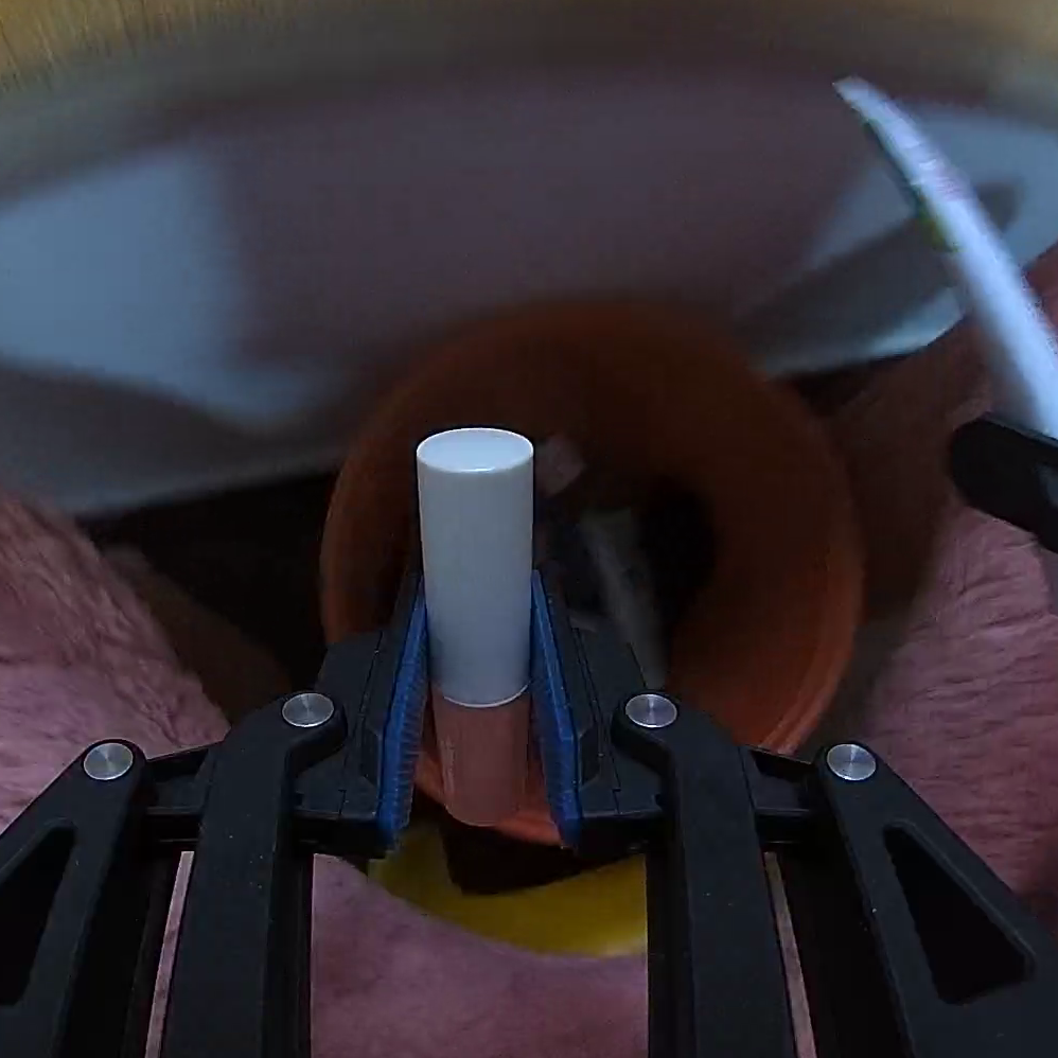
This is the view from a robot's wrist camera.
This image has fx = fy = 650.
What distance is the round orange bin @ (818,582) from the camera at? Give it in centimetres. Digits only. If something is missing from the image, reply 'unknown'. 28.8
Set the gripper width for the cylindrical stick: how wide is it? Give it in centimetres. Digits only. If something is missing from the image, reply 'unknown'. 1.7
